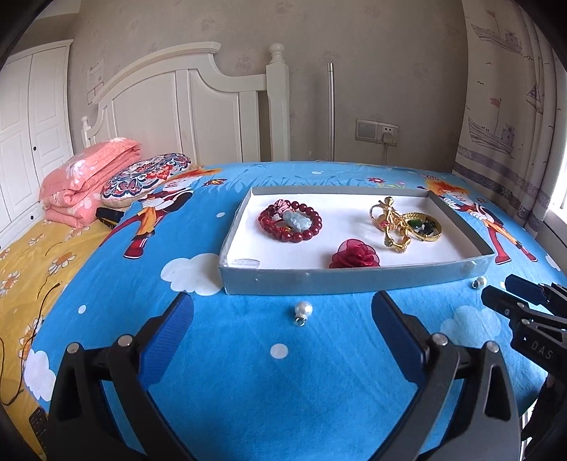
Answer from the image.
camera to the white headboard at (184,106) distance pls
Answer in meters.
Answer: 0.803 meters.
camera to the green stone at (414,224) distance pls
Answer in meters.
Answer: 0.256 meters.
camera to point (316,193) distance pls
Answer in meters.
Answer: 0.309 meters.
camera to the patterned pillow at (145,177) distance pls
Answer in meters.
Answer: 0.576 meters.
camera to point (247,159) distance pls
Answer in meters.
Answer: 0.882 meters.
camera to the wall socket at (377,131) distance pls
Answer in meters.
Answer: 0.737 meters.
